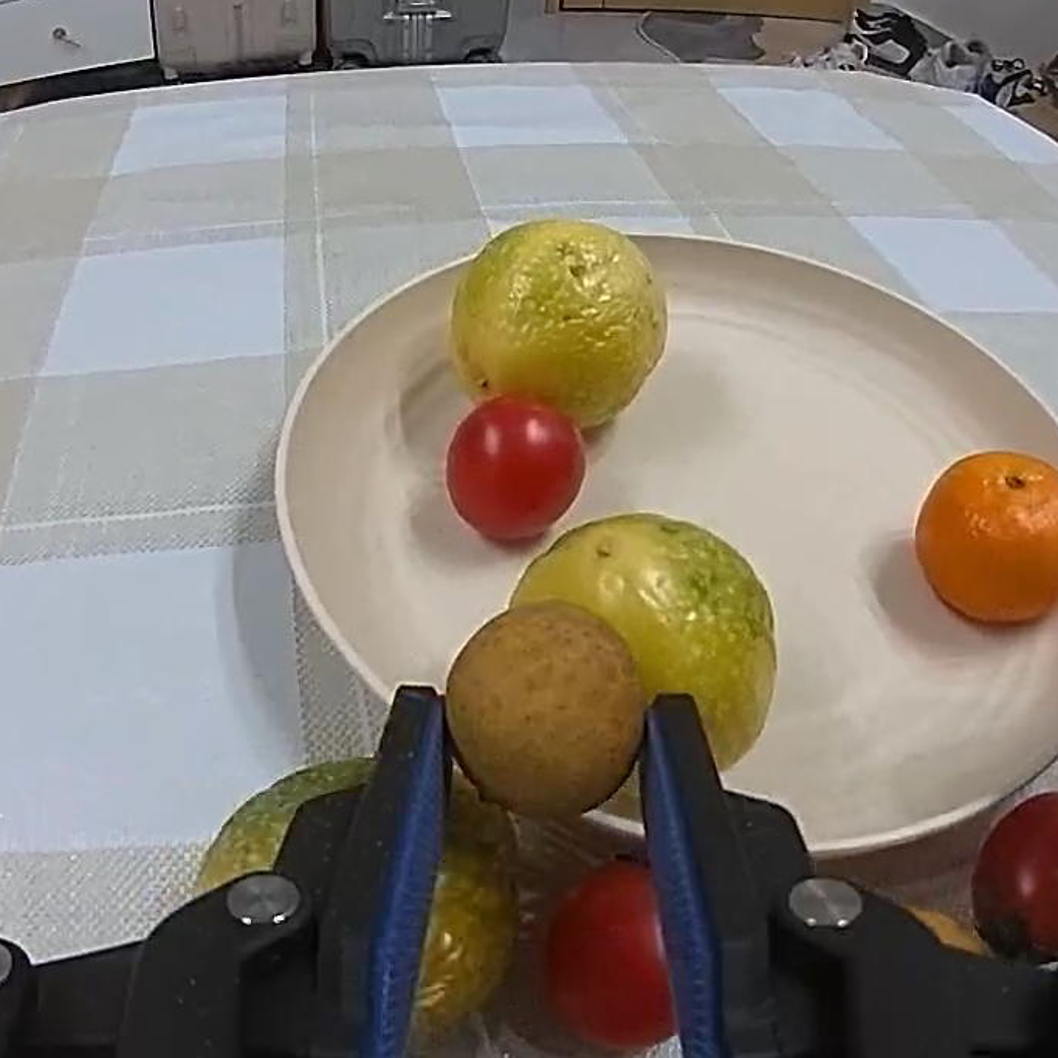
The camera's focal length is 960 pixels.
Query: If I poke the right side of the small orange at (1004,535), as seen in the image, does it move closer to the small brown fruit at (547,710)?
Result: Yes
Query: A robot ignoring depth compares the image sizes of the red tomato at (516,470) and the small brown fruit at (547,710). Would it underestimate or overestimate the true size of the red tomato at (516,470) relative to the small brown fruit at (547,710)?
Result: Underestimate
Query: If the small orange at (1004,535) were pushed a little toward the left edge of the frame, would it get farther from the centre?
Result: No
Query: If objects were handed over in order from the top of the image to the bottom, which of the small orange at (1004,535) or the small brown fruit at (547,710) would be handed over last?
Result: The small brown fruit
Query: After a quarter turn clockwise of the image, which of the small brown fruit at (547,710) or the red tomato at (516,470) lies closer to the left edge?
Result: The small brown fruit
